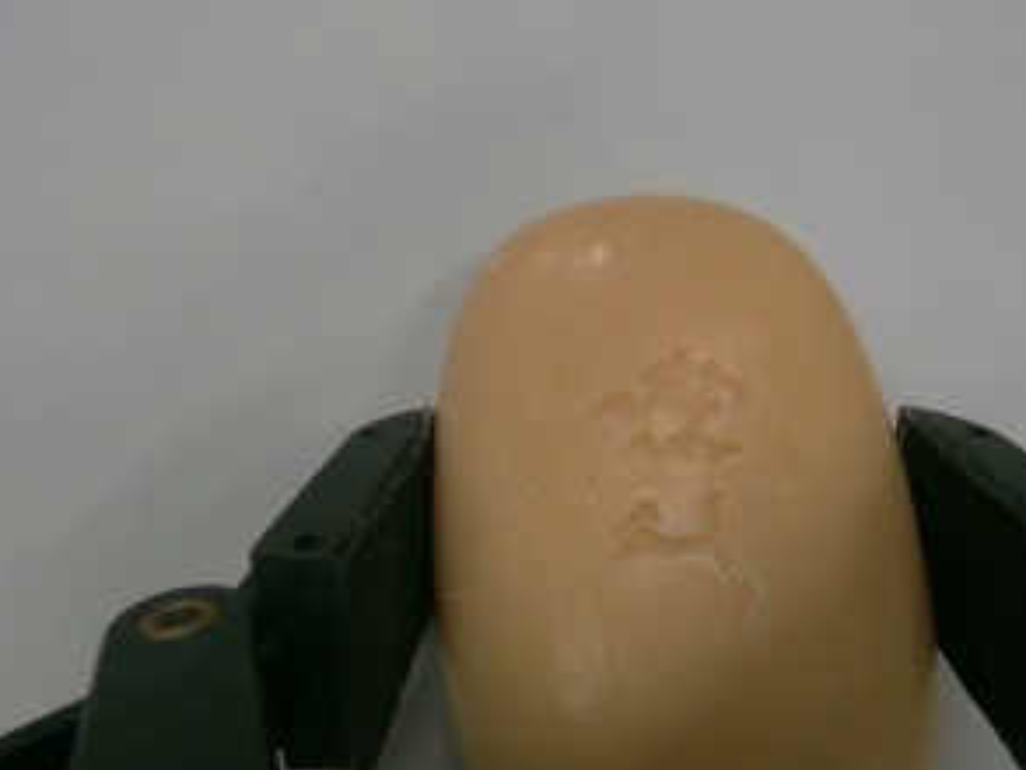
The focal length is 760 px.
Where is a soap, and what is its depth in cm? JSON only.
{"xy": [684, 589], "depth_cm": 7.2}
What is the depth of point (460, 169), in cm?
13.3
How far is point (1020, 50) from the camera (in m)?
0.15
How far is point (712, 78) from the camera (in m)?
0.14
